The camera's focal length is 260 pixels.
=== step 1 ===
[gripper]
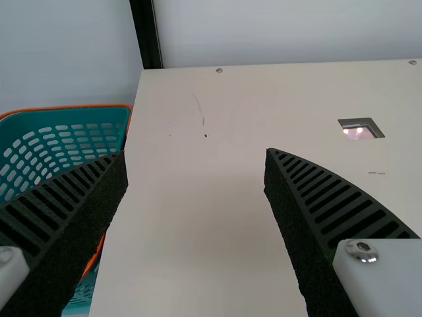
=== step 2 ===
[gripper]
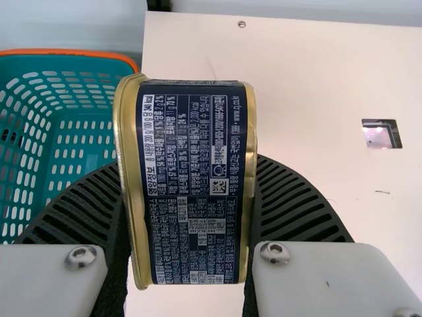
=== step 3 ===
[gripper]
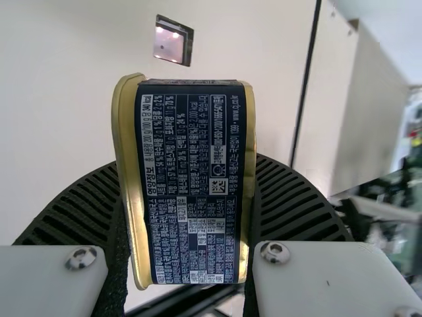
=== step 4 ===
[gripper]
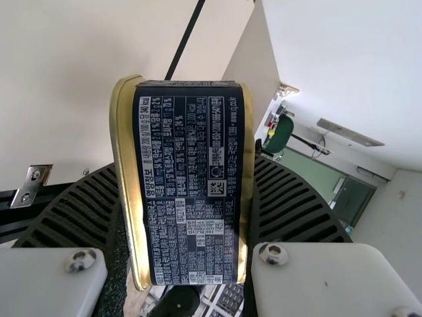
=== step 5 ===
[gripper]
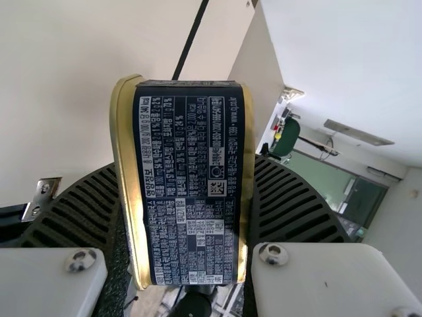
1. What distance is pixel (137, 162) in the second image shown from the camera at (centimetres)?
9.2 cm
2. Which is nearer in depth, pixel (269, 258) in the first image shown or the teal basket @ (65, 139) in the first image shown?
pixel (269, 258) in the first image shown
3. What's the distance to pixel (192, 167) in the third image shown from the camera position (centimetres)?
9.4 cm
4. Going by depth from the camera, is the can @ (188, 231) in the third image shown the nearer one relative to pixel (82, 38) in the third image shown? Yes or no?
yes
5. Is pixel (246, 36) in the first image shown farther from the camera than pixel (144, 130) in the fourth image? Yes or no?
yes
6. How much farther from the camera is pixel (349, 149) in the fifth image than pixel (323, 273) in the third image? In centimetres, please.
395.6 cm
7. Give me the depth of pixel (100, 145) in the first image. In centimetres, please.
61.1 cm
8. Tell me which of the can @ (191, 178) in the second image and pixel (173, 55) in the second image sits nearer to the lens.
the can @ (191, 178) in the second image
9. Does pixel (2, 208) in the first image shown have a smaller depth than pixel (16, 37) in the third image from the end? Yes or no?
yes
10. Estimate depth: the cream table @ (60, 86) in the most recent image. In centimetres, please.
37.0 cm
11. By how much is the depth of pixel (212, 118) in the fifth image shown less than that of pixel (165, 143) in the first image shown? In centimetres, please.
32.2 cm
